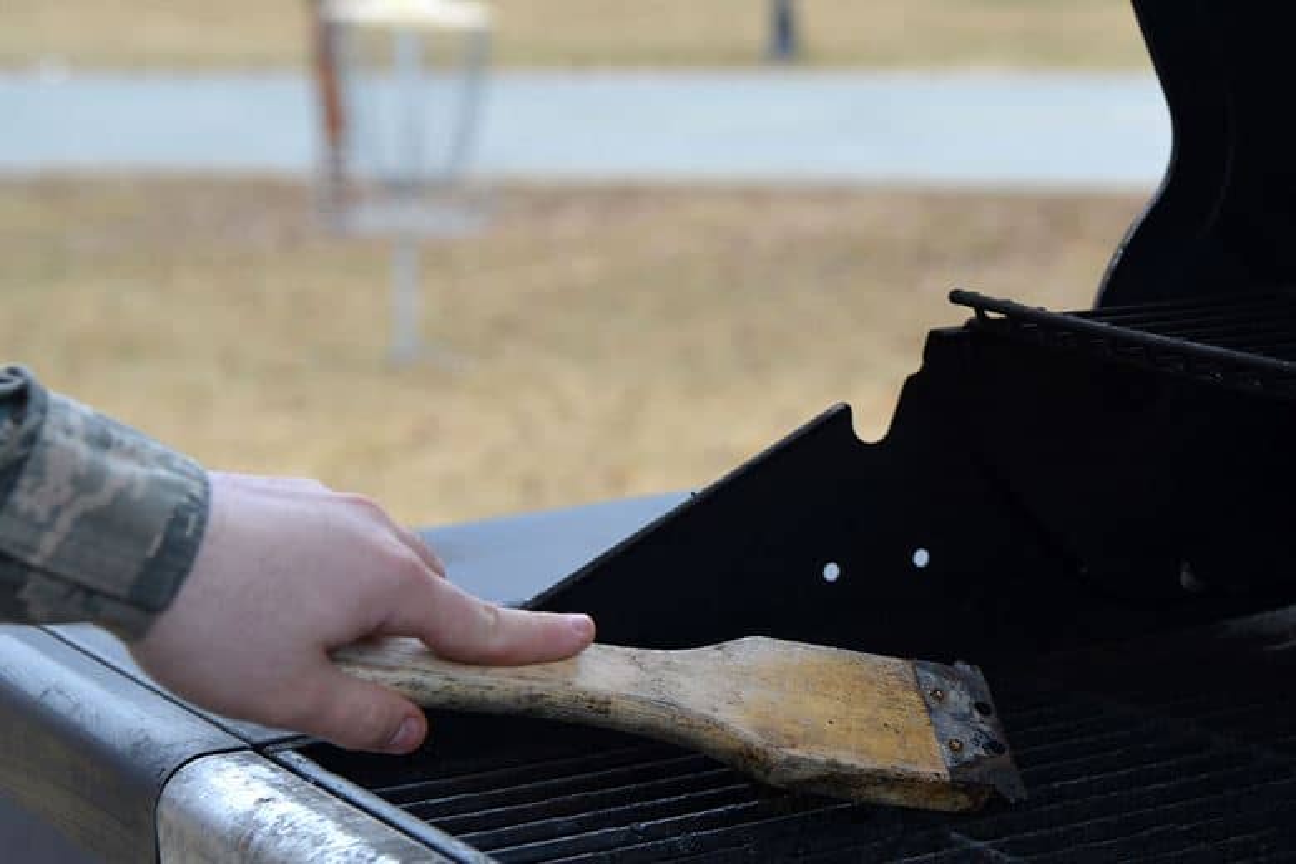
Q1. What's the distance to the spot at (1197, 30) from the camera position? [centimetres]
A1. 165.2 centimetres

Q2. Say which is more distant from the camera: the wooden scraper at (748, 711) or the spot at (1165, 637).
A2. the spot at (1165, 637)

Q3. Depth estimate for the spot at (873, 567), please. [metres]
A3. 1.540 metres

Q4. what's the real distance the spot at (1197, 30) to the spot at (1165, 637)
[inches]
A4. 13.4 inches

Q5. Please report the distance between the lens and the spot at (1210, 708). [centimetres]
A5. 155.8 centimetres

